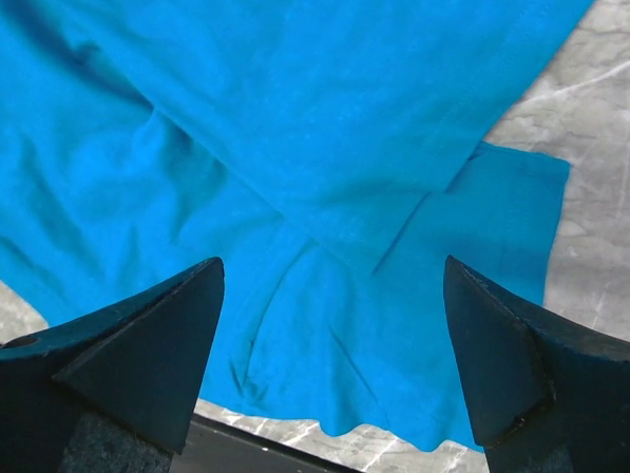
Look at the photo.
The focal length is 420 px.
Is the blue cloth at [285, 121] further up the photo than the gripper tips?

Yes.

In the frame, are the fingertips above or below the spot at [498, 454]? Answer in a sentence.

The fingertips appear above the spot at [498, 454] in the frame.

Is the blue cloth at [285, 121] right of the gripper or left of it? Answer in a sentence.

For alignment with the blue cloth at [285, 121], the direction of travel is left.

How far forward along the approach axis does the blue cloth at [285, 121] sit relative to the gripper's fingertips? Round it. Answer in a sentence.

Projected onto the approach axis, the distance from the fingertips to the blue cloth at [285, 121] comes to 9 cm.

